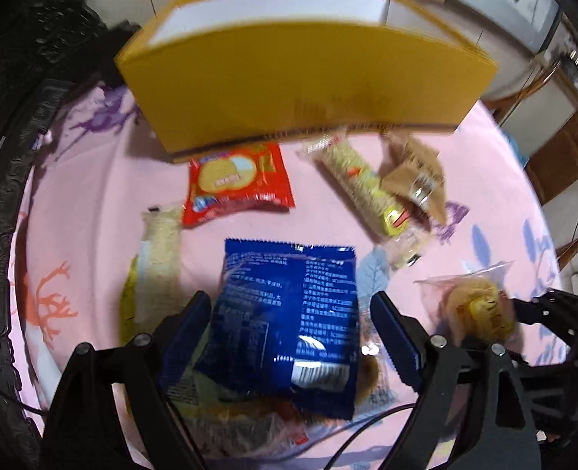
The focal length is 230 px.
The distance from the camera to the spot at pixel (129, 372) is 5.1 centimetres.
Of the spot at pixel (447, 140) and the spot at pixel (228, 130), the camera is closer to the spot at pixel (228, 130).
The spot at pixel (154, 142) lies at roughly 20.7 centimetres from the camera.
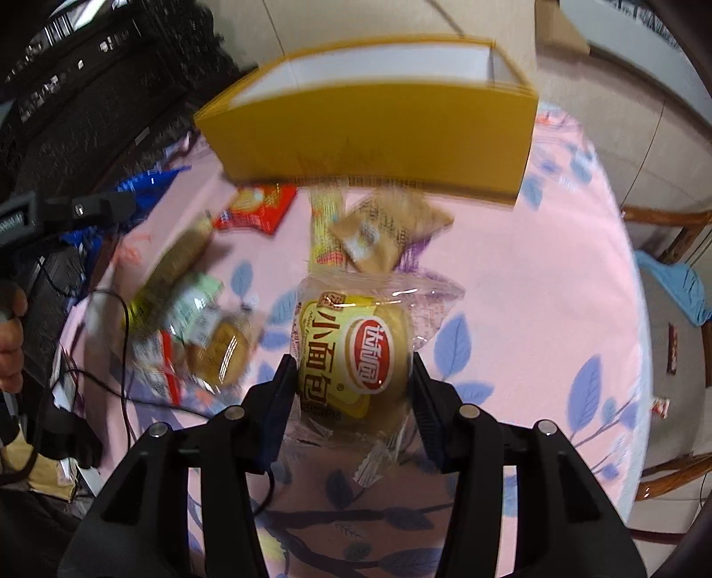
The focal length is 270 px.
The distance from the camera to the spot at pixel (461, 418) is 7.1 centimetres.
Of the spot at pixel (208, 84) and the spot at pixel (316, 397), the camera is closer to the spot at pixel (316, 397).
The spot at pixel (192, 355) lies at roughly 18.7 centimetres from the camera.
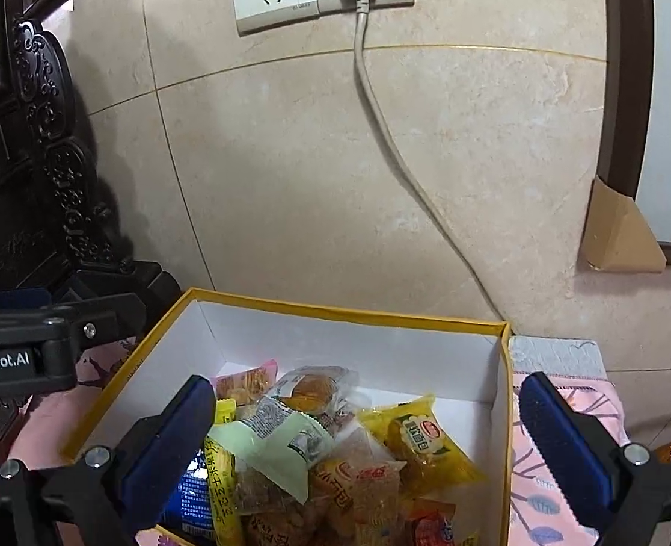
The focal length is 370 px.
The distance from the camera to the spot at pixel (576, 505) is 5.9 centimetres.
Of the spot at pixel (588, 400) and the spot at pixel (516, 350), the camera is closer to the spot at pixel (588, 400).
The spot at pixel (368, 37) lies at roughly 27.9 centimetres from the camera.
